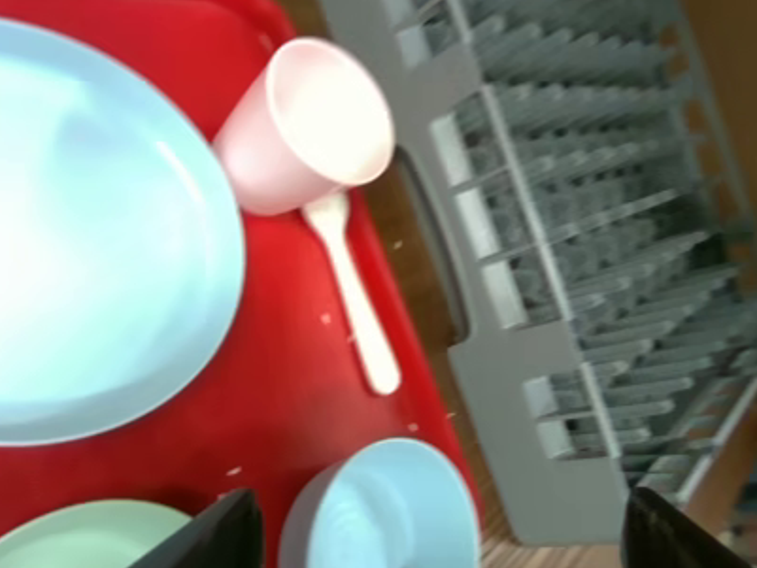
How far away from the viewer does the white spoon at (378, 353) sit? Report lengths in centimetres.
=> roughly 38.9cm
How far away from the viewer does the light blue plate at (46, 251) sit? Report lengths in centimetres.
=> roughly 27.2cm
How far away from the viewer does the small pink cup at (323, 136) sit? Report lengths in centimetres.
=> roughly 32.8cm
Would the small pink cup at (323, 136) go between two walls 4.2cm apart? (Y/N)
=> N
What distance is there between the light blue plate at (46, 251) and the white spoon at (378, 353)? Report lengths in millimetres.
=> roughly 188mm
